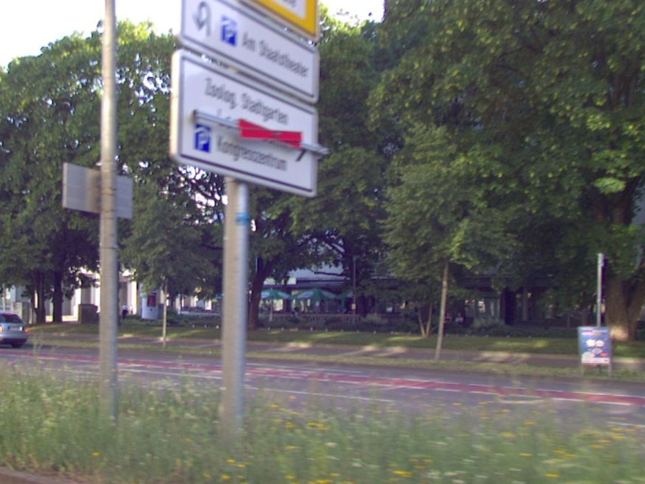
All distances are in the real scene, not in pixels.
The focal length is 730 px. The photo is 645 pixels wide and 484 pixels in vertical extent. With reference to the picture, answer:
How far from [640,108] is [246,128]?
18509 mm

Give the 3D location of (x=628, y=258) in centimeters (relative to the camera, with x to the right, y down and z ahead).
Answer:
(855, 52, 2312)

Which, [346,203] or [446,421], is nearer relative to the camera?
[446,421]

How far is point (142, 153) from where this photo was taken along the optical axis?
28.3 m

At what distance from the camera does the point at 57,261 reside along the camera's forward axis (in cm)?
4014

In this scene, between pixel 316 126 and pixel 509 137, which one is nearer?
pixel 316 126

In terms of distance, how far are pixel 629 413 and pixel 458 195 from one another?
36.9ft

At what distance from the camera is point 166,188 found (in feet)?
98.9

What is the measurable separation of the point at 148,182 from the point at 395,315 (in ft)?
102

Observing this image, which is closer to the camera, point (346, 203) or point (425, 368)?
point (425, 368)

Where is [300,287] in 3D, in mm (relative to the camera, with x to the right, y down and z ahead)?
(-2225, 4289, 71673)

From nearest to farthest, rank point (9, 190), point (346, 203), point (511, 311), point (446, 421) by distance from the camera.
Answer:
point (446, 421) < point (346, 203) < point (9, 190) < point (511, 311)

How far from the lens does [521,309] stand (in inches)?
2591

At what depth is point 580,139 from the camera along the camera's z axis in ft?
73.7

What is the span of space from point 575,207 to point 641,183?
16.4ft

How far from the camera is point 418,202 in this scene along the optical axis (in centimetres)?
2259

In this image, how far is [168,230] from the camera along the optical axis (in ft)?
87.3

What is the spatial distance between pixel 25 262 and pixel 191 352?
9.65 metres

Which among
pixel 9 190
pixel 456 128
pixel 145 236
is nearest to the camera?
pixel 456 128

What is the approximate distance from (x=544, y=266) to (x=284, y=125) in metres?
24.5

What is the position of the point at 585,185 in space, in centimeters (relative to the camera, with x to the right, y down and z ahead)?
(690, -144, 2165)

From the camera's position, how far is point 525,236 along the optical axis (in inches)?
1005

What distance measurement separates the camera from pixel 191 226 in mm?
31414
